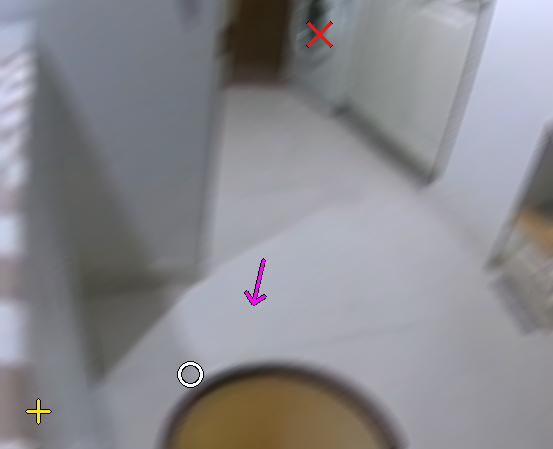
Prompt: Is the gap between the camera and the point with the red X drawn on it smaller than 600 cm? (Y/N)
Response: Y

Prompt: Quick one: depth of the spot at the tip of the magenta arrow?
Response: 138 cm

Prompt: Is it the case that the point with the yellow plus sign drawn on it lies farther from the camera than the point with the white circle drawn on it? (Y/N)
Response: N

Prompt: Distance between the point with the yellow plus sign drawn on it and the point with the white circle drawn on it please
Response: 101 cm

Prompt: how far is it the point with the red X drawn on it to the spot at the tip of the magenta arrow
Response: 193 cm

